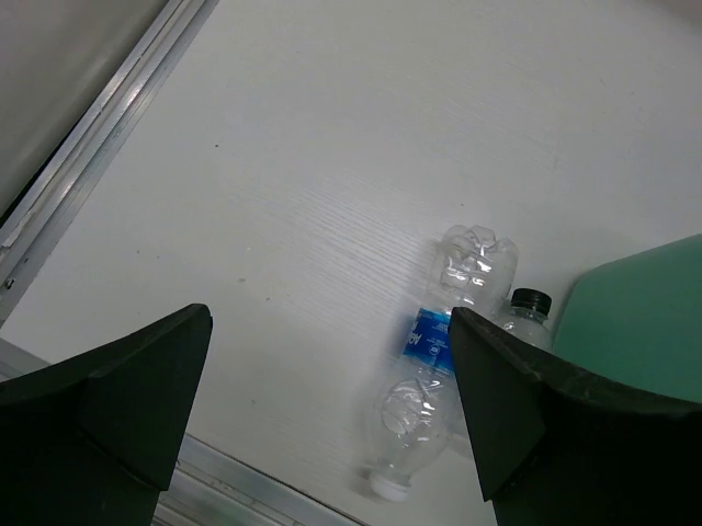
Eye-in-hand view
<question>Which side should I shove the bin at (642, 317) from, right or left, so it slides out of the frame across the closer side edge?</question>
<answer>left</answer>
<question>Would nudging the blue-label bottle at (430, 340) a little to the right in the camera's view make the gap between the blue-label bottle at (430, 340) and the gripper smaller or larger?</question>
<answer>larger</answer>
